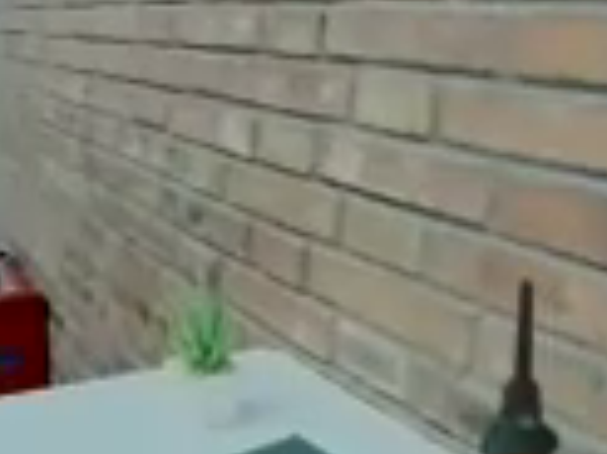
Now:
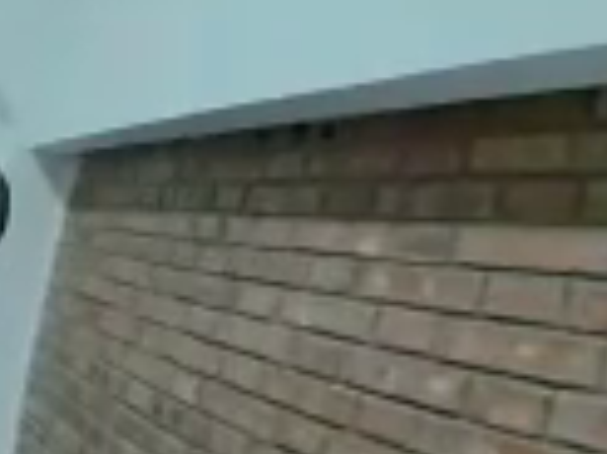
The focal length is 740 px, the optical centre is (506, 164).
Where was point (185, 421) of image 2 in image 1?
[77, 122]
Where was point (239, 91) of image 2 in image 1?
out of view
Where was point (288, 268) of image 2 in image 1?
out of view
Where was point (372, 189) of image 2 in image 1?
out of view
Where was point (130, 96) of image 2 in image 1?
out of view
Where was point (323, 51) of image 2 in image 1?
out of view
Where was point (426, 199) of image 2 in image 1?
out of view
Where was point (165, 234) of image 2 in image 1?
out of view
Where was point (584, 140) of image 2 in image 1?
out of view
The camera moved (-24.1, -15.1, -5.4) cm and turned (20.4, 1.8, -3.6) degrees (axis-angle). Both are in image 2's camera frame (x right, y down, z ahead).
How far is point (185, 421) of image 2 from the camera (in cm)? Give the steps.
Same point in image 1: (77, 122)
Lens distortion: too large to triangulate
Estimated depth ≈ 118.9 cm
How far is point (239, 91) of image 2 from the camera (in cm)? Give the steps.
Same point in image 1: out of view, so can't triangulate
Estimated depth ≈ 108.6 cm
